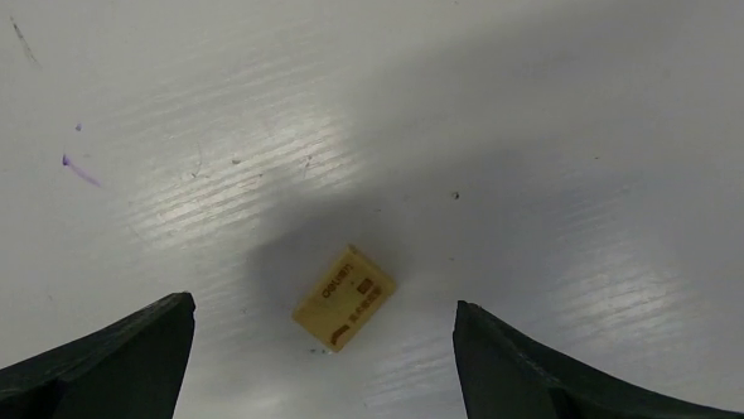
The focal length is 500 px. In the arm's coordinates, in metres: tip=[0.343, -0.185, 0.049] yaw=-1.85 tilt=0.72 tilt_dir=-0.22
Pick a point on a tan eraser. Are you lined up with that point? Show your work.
Tan eraser: pixel (353, 290)
Going straight down, the gripper lands at: (326, 293)
Error right in the picture ≈ 0.009 m
Error up in the picture ≈ 0.002 m
Picture right, in the arm's axes = (cos(yaw), sin(yaw)) = (cos(-1.85), sin(-1.85)) = (-0.276, -0.961)
Picture up, in the arm's axes = (-sin(yaw), cos(yaw)) = (0.961, -0.276)
Move = error right · picture right + error up · picture up = 0.009 · (-0.276, -0.961) + 0.002 · (0.961, -0.276) = (-0.001, -0.009) m
Goal = tip + move = (0.343, -0.185) + (-0.001, -0.009) = (0.342, -0.194) m
Length of the move = √((-0.001)² + (-0.009)²) = 0.009 m
Lined up (within 0.02 m)? 0.009 < 0.02, so yes
